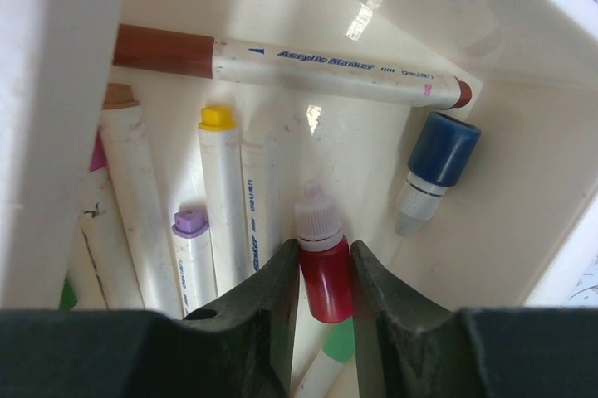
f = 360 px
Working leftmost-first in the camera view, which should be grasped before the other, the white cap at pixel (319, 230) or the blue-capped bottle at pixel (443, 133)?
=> the white cap
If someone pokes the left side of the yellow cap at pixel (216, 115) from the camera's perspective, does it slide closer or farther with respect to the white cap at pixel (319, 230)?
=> closer
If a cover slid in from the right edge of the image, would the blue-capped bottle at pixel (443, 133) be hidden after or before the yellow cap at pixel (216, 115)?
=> before
